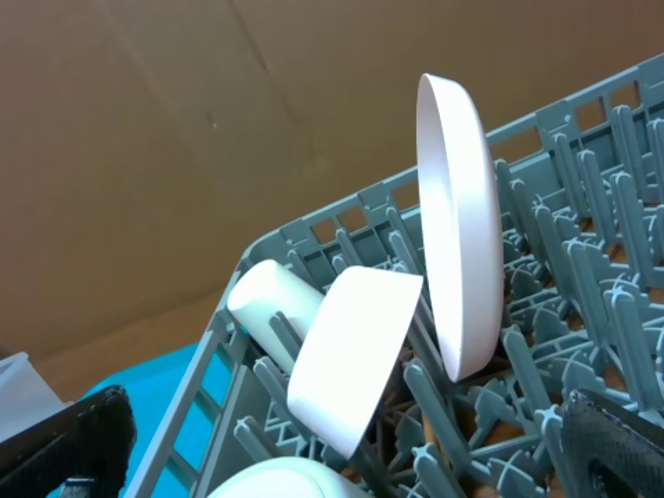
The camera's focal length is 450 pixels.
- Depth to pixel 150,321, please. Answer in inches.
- 30.2 inches
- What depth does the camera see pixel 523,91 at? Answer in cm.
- 53.1 centimetres
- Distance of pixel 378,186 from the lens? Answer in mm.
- 469 millimetres
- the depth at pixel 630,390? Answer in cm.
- 23.4 centimetres
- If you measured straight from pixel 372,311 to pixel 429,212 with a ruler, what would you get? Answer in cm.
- 14.3 centimetres
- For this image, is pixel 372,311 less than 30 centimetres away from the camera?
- Yes
